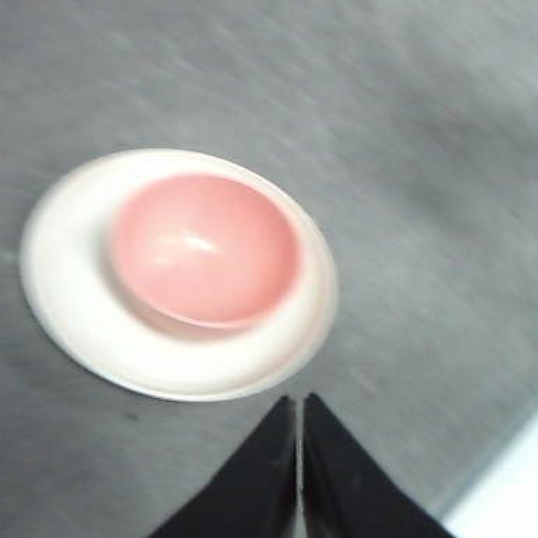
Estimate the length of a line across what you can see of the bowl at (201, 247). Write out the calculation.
Actual size ≈ 12.5 cm
Opposite edges: (108, 236), (298, 264)
Apparent size = √((298 − 108)² + (264 − 236)²) = 192 px
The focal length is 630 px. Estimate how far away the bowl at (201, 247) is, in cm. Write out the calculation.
Depth = focal length × actual size ÷ apparent size = 630 × 12.5 ÷ 192 = 41.0 cm
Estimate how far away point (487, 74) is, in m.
0.718
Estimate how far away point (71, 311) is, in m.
0.396
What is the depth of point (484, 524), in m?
0.398
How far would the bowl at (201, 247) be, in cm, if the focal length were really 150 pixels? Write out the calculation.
Depth = focal length × actual size ÷ apparent size = 150 × 12.5 ÷ 192 = 9.8 cm
